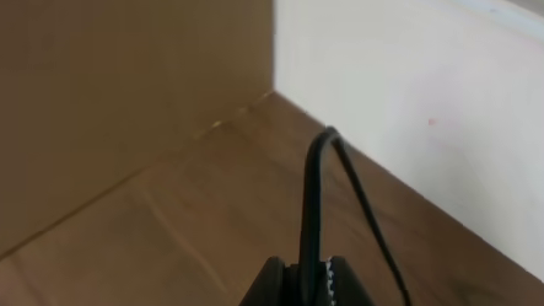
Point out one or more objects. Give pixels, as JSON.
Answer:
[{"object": "black cable", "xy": [311, 193]}]

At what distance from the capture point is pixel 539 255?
57.2 centimetres

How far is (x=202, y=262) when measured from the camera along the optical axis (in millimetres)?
626

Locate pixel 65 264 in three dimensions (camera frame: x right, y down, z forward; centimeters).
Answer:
(-30.6, 16.6, 62.7)

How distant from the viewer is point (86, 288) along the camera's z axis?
0.603m

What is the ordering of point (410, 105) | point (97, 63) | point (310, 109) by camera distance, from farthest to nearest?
point (310, 109), point (410, 105), point (97, 63)

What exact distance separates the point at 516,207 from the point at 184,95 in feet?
1.827

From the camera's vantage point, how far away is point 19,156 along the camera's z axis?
1.833 ft

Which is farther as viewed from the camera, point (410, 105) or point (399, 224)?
point (399, 224)

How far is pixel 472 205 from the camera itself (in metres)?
0.624

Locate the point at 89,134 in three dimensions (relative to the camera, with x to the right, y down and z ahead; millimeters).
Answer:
(-269, -28, 614)

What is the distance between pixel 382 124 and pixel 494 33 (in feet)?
0.839

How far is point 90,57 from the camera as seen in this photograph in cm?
54.1

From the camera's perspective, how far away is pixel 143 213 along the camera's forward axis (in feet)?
2.241

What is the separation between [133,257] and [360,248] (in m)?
0.352

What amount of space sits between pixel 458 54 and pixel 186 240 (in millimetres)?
489

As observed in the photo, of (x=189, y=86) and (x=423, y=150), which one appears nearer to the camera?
(x=423, y=150)

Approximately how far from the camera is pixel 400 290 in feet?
1.940
